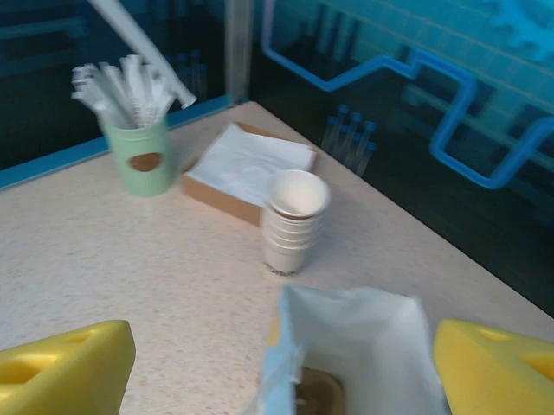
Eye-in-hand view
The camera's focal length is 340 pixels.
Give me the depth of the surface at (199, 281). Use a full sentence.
The surface at (199, 281) is at a depth of 55.1 centimeters.
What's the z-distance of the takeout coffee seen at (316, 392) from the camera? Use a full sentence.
The estimated depth of the takeout coffee seen at (316, 392) from the camera is 43.7 centimeters.
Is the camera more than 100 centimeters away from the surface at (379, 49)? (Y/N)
N
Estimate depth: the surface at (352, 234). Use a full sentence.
The surface at (352, 234) appears at a camera distance of 65.8 centimeters.
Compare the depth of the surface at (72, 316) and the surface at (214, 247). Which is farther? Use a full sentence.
Between the surface at (72, 316) and the surface at (214, 247), the more distant from the lens is the surface at (214, 247).
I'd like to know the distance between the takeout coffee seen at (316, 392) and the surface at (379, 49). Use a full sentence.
The takeout coffee seen at (316, 392) and the surface at (379, 49) are 57.3 centimeters apart.
